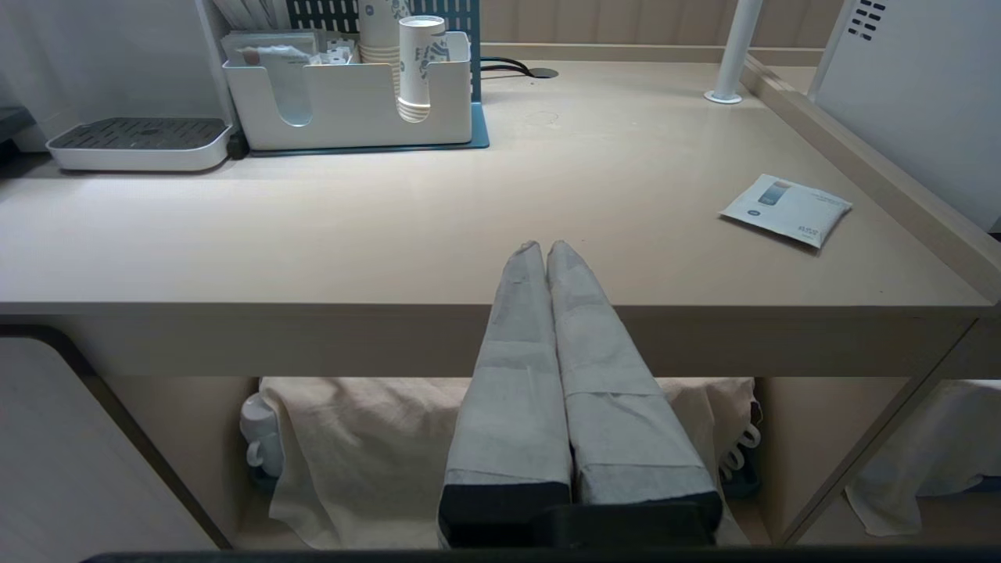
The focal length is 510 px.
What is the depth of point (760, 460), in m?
0.773
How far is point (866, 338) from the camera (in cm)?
45.4
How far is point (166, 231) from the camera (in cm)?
50.2
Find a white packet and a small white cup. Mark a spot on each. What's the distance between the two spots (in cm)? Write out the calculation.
White packet: at (780, 206), depth: about 53.6 cm
Small white cup: at (422, 28), depth: about 56.9 cm
Difference across the image: about 43.4 cm
Depth difference = 56.9 - 53.6 = 3.3 cm
Straight-line distance = sqrt(difference across the image^2 + depth difference^2) = sqrt(43.4^2 + 3.3^2) = 43.5 cm
